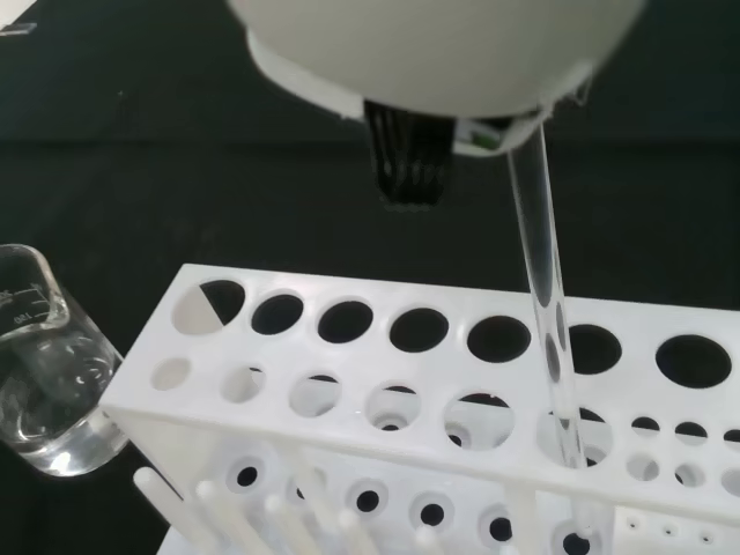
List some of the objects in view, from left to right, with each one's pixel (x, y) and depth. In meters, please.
- clear glass beaker: [56, 364]; 0.315 m
- white test tube rack: [274, 413]; 0.240 m

